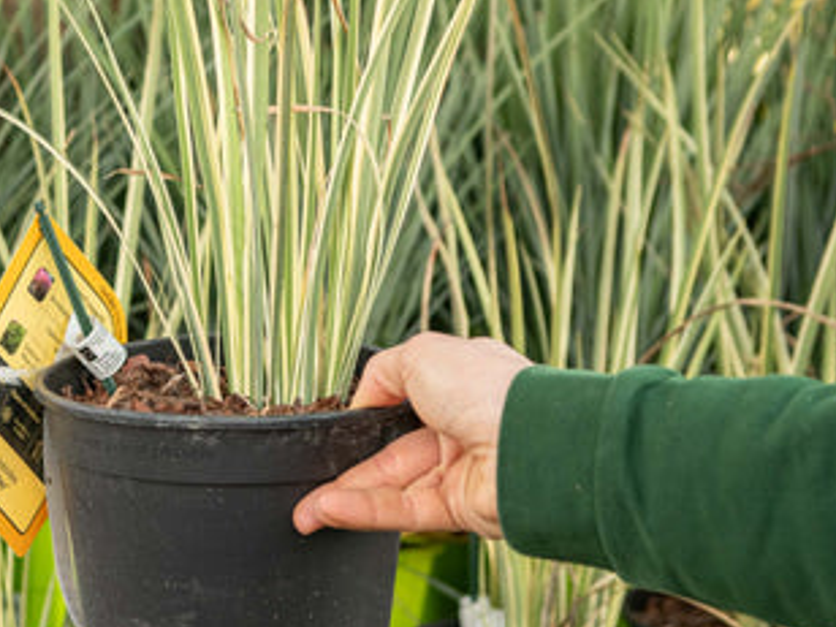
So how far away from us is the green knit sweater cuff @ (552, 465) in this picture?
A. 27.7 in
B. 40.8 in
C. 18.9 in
B

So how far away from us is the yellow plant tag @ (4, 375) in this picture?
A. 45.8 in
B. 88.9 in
A

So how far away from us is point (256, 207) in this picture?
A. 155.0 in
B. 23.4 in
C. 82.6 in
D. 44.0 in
D

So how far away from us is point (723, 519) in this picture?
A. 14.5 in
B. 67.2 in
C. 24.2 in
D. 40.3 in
D

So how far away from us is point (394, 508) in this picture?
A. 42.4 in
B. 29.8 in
A

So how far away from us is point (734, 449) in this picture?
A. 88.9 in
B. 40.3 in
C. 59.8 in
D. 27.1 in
B

